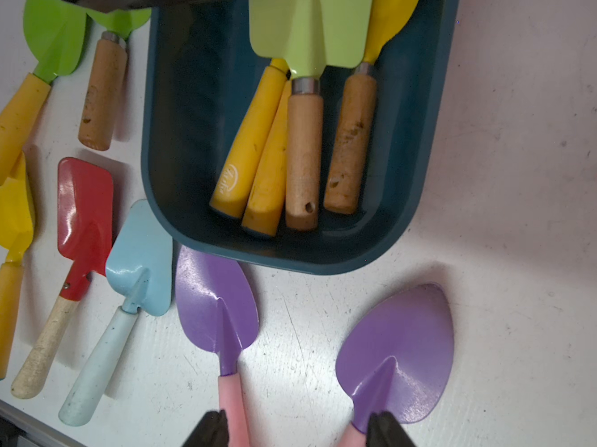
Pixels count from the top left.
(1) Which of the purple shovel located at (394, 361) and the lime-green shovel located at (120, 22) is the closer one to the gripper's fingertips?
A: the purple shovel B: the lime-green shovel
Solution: A
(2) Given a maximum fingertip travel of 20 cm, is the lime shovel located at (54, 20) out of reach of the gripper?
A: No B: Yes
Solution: B
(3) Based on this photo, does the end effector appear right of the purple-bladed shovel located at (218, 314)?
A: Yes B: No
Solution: A
